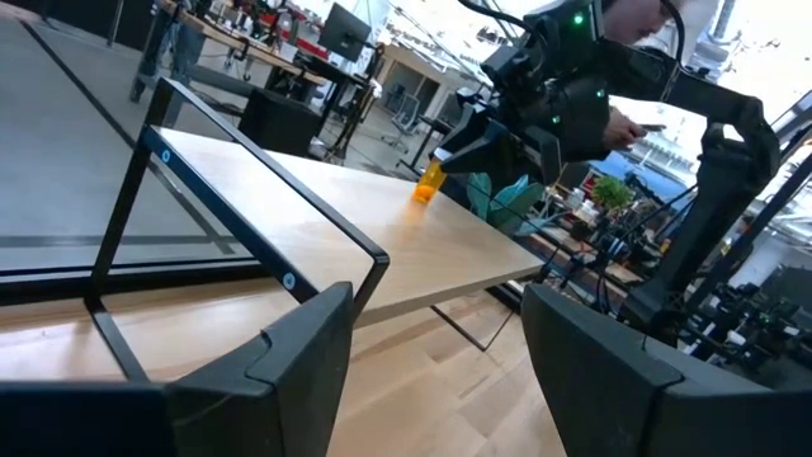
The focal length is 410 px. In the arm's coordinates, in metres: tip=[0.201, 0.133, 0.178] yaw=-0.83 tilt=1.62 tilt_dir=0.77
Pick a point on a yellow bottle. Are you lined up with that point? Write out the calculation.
Yellow bottle: pixel (433, 178)
Where the gripper would land if lowered straight down: below the image
Offset right in the image ≈ 0.026 m
Offset up in the image ≈ 0.368 m
Image right, in the arm's axes = (cos(yaw), sin(yaw)) = (cos(-0.83), sin(-0.83)) = (0.675, -0.738)
Image up, in the arm's axes = (-sin(yaw), cos(yaw)) = (0.738, 0.675)
Move = offset right · image right + offset up · image up = 0.026 · (0.675, -0.738) + 0.368 · (0.738, 0.675) = (0.289, 0.229) m
Goal = tip + move = (0.201, 0.133) + (0.289, 0.229) = (0.490, 0.362) m
Length of the move = √(0.289² + 0.229²) = 0.369 m
Lined up (within 0.02 m)? 0.369 ≥ 0.02, so no
